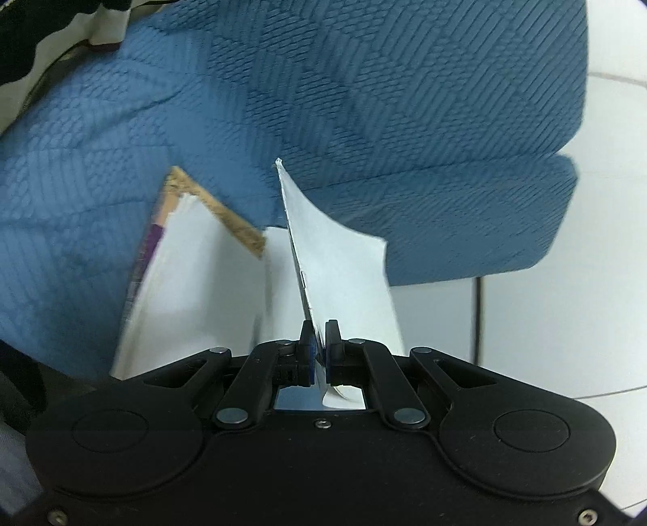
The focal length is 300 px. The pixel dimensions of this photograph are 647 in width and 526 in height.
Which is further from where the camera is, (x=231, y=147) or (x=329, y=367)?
(x=231, y=147)

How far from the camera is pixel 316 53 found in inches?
11.88

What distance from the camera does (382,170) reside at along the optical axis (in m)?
0.439

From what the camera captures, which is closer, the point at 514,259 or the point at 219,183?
the point at 219,183

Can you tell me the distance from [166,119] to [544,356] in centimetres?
90.2

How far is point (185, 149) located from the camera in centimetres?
32.2

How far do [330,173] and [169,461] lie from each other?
1.473 feet

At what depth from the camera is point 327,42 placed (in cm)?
28.9

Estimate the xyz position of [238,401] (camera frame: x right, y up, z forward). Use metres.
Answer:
(-0.020, -0.033, 0.066)

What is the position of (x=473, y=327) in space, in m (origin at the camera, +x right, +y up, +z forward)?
(0.393, -0.168, 0.709)

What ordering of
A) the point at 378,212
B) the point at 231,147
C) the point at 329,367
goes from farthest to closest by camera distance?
the point at 378,212 → the point at 231,147 → the point at 329,367

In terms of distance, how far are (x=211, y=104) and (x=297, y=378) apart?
37.8 centimetres

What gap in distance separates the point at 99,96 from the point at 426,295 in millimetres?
811

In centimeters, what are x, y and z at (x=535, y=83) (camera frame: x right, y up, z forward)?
(28.1, 23.6, 27.2)

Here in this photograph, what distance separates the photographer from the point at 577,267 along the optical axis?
24.50 inches

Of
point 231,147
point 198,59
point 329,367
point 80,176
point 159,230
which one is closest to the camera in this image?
point 329,367

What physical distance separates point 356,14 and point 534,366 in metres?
0.814

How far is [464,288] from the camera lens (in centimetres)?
75.5

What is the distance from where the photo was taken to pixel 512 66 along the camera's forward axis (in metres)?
0.265

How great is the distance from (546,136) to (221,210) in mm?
472

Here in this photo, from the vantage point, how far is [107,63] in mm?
196

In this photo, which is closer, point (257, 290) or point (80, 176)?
point (80, 176)

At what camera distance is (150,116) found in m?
0.265
